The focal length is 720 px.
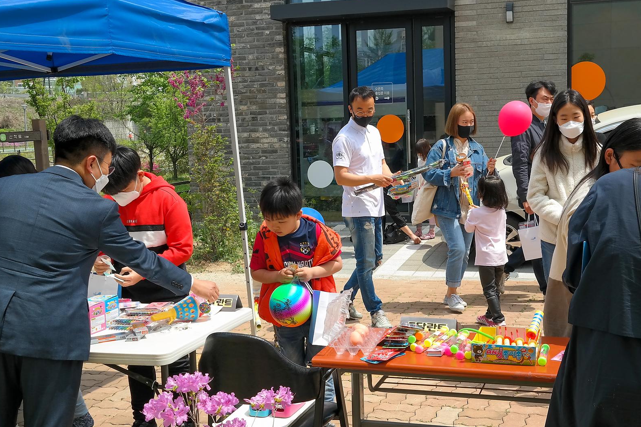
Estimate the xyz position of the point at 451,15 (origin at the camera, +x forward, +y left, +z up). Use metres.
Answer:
(10.28, -1.88, 2.84)

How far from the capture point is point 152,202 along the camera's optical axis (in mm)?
4239

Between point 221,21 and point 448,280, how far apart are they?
311 cm

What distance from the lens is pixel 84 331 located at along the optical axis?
301 centimetres

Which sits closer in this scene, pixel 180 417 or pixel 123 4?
pixel 180 417

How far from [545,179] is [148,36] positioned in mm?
2581

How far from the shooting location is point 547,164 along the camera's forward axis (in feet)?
14.6

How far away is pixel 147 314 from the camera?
3.78m

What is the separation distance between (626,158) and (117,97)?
26.0 m

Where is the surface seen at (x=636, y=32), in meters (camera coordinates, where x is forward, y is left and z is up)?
(9.66, -4.29, 2.46)

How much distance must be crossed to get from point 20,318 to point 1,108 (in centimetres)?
2602

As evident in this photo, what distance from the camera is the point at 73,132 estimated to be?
3121 mm

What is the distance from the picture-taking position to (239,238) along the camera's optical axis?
9.58 meters

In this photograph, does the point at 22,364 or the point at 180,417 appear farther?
the point at 22,364

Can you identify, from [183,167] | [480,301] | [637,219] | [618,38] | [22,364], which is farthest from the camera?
[183,167]

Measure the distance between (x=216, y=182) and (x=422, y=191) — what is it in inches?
160

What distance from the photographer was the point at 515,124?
22.7ft

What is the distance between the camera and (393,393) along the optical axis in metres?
4.79

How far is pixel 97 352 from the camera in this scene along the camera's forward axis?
3.32 m

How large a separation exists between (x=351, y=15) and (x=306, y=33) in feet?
2.74

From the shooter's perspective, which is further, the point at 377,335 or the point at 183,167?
the point at 183,167

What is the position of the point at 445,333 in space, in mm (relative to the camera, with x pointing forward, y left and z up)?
(3244, -570, -544)

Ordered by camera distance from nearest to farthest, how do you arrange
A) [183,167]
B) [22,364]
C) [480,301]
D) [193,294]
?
[22,364] → [193,294] → [480,301] → [183,167]
